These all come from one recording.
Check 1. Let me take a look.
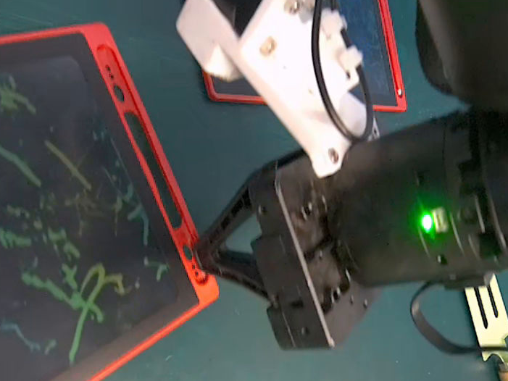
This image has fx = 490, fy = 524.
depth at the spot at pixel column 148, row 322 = 23.6 cm
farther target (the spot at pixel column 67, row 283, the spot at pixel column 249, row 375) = The spot at pixel column 249, row 375
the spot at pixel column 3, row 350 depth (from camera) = 19.3 cm
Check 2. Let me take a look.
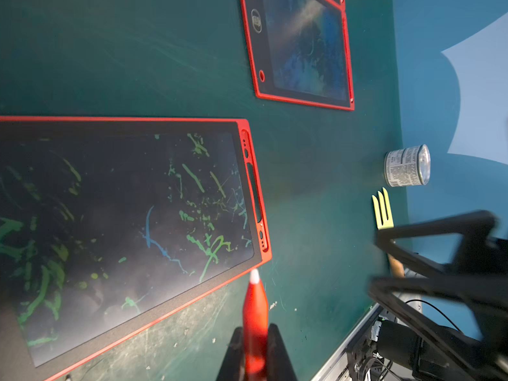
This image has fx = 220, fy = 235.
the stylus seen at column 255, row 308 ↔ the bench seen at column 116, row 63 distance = 17.5 cm
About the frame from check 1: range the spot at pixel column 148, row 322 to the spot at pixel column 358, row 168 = 12.6 cm
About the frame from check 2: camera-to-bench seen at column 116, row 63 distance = 15.7 cm
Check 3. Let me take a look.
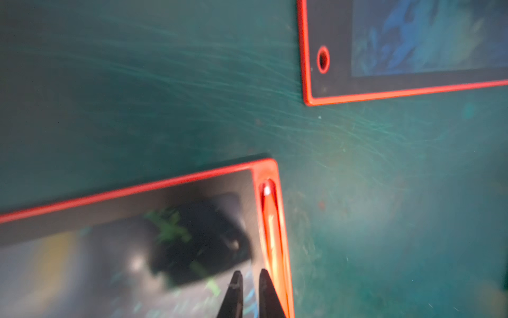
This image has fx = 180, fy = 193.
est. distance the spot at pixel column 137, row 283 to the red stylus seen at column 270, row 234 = 7.6 cm
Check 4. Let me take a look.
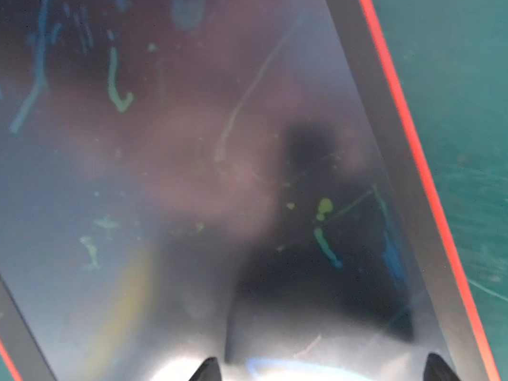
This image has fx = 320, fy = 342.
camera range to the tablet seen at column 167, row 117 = 10.5 cm
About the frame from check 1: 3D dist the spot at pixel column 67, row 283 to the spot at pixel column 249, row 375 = 11.5 cm
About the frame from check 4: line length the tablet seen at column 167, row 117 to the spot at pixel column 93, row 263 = 5.0 cm
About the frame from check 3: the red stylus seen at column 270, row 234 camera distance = 10.9 cm
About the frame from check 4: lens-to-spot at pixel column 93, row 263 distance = 11.6 cm
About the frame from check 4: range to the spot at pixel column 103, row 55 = 10.5 cm
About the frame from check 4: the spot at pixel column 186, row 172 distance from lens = 10.6 cm
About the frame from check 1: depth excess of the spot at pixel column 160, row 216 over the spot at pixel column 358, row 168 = 7.2 cm
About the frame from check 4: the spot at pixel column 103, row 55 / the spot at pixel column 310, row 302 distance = 9.5 cm
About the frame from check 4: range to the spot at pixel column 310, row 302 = 10.5 cm
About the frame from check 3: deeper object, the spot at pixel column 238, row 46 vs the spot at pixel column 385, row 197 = The spot at pixel column 385, row 197
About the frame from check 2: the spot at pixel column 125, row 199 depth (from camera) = 15.5 cm
